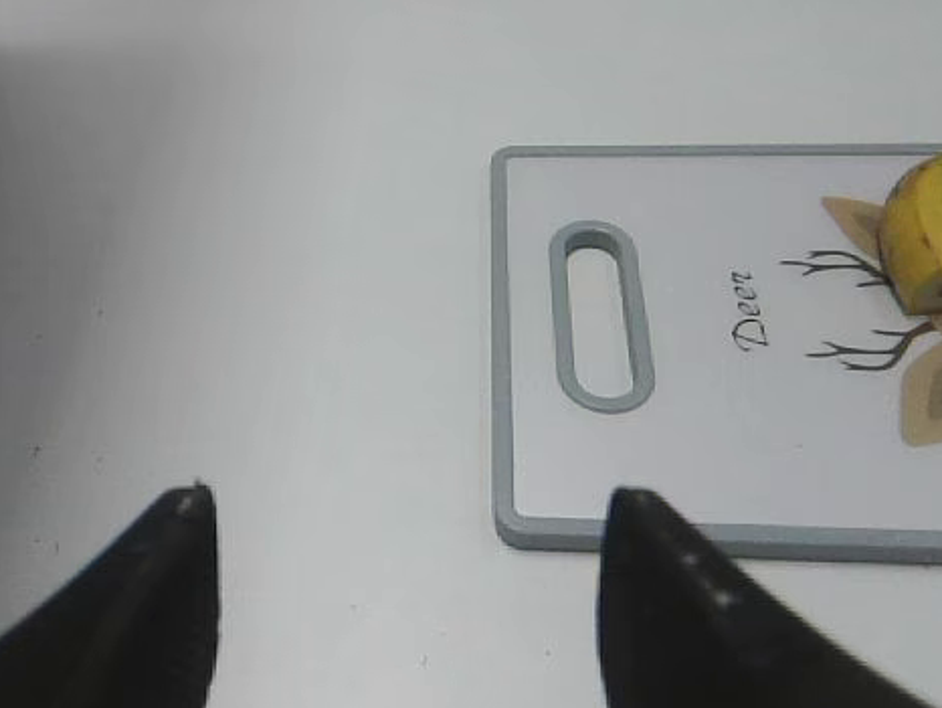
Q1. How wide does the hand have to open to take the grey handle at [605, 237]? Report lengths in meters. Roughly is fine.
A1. approximately 0.04 meters

